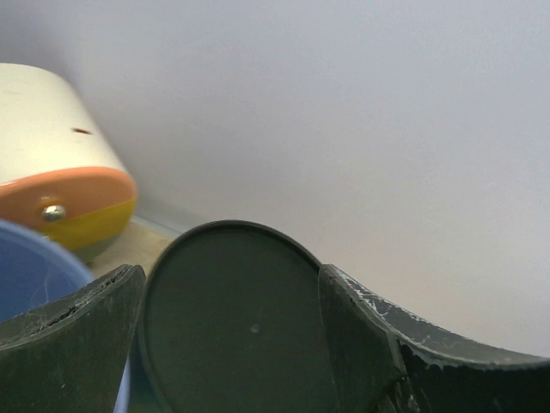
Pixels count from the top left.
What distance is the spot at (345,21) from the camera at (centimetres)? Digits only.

39.9

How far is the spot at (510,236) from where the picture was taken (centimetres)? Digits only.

60.2

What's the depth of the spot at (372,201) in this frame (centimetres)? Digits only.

57.7

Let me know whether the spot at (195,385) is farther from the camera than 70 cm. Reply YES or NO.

NO

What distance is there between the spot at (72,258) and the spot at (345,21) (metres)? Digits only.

0.354

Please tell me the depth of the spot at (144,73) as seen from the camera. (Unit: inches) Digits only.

18.0

